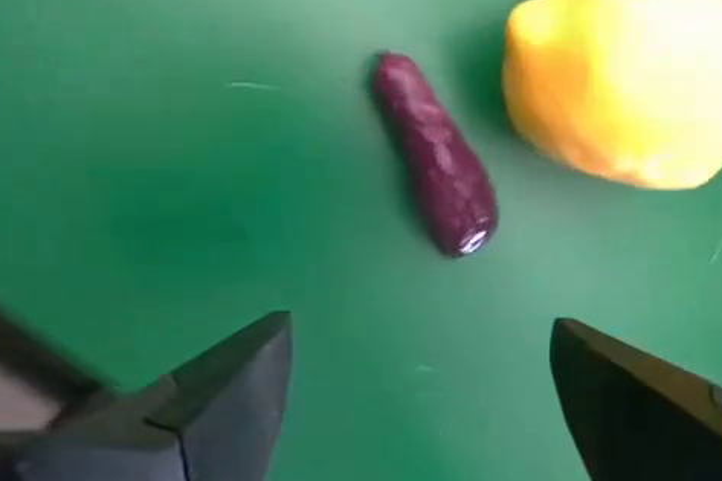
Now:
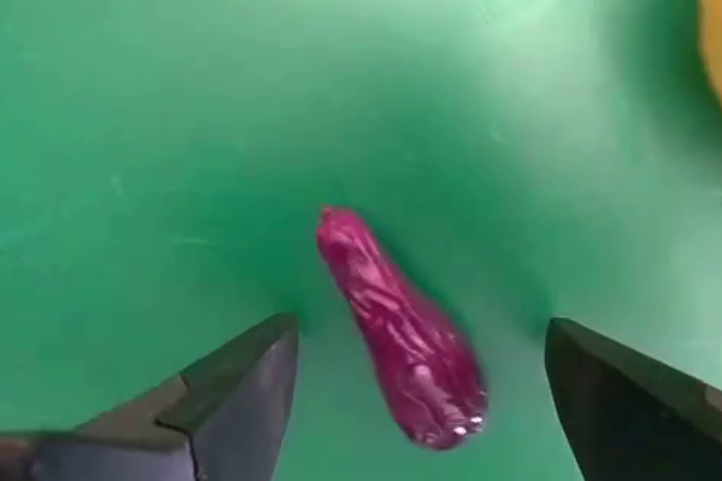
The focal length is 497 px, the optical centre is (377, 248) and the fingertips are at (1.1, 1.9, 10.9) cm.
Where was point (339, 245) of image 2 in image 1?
[396, 77]
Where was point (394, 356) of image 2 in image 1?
[438, 161]
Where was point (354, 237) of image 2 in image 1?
[409, 72]
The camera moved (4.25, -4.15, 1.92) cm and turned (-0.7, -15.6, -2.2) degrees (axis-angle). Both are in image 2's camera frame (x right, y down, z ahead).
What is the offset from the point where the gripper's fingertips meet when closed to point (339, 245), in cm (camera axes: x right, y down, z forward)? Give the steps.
In image 1: (396, 77)
Lens distortion: small
Without the rotation = (396, 77) rotated by (0.7, 15.6, 2.2) degrees = (544, 65)
Disparity in x = 544 - 339 = 205 px
Pixels from centre = 544 - 377 = 167 px
Depth = (focal length · move right - pixels from centre · move ahead) / disparity = (497 · 4.25 - 167 · 1.92) / 205 = (2112.25 - 320.64) / 205 = 1791.61 / 205 = 8.7 cm
Right of the camera = (x - centre x) · depth / focal length = (339 - 377) · 8.7 / 497 = -0.7 cm
Down from the camera = (y - centre y) · depth / focal length = (245 - 248) · 8.7 / 497 = -0.1 cm
Offset = (right, down, depth) - fingertips = (-0.7, -0.1, 8.7) - (1.1, 1.9, 10.9) = (-1.8, -2.0, -2.2) cm
Between the fingers? no
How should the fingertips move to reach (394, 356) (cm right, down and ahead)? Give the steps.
In image 1: (438, 161)
Lens distortion: small
Without the rotation = (438, 161) rotated by (0.7, 15.6, 2.2) degrees = (588, 153)
Disparity in y = 153 - 356 = -203 px
Pixels from centre = 153 - 248 = -95 px
Depth = (focal length · move down - pixels from centre · move ahead) / disparity = (497 · (-4.15) - (-95) · 1.92) / (-203) = (-2062.55 - (-182.4)) / (-203) = -1880.15 / (-203) = 9.3 cm
Right of the camera = (x - centre x) · depth / focal length = (394 - 377) · 9.3 / 497 = 0.3 cm
Down from the camera = (y - centre y) · depth / focal length = (356 - 248) · 9.3 / 497 = 2.0 cm
Offset = (right, down, depth) - fingertips = (0.3, 2.0, 9.3) - (1.1, 1.9, 10.9) = (-0.8, 0.1, -1.6) cm
Between the fingers? yes
